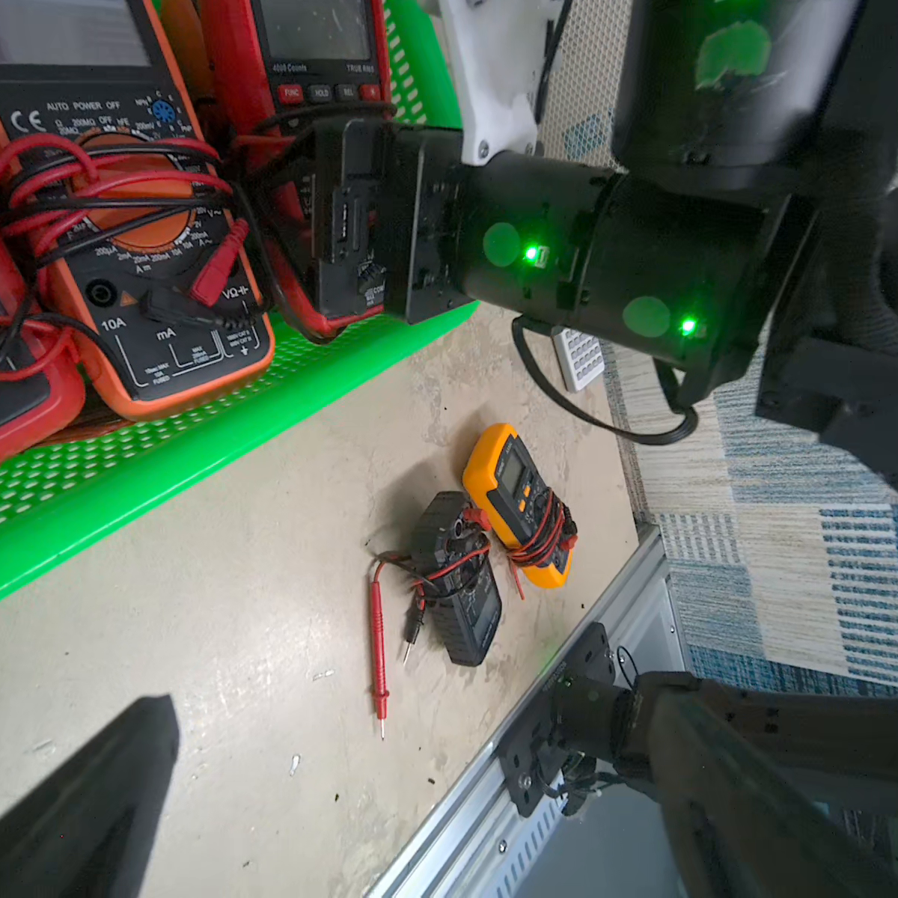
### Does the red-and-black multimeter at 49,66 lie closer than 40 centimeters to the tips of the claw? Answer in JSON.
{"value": true}

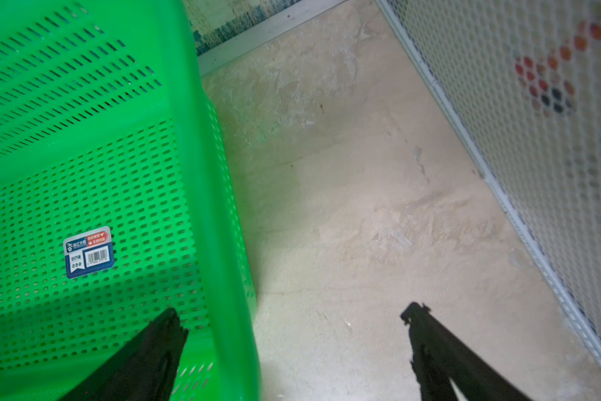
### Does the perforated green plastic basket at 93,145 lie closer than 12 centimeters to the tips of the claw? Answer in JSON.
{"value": false}

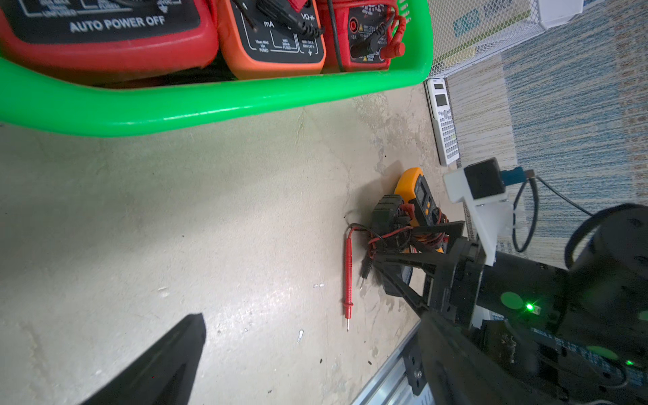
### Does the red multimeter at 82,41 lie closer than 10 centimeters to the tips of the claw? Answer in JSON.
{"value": false}

